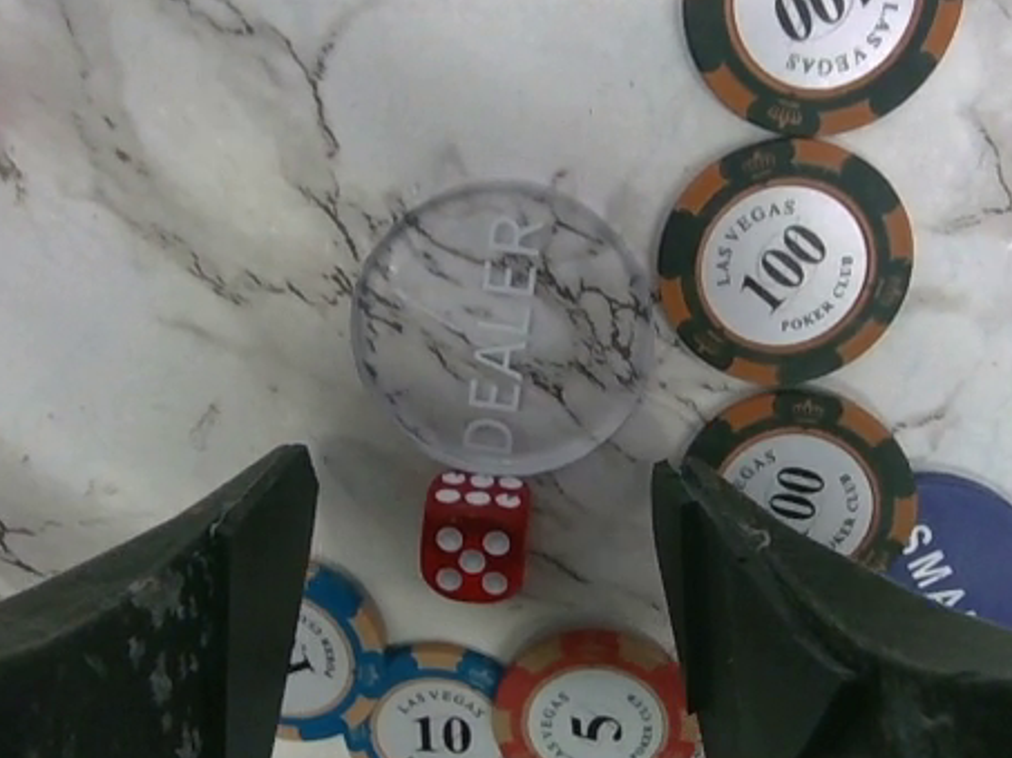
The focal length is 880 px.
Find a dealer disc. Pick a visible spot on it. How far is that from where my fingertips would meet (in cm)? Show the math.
Where the fingertips would meet: pixel (488, 479), depth ~ 14.9 cm
Dealer disc: pixel (508, 327), depth ~ 14.9 cm
Forward = object depth - fingertip depth = 14.9 - 14.9 = 0.0 cm
Right of the fingertips ~ 0.3 cm
Down from the fingertips ~ -2.6 cm
Distance = sqrt(forward**2 + right**2 + down**2) = sqrt(0.0**2 + 0.3**2 + (-2.6)**2) = 2.6 cm
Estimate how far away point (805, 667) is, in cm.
7.8
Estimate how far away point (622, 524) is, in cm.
16.0
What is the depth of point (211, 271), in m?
0.150
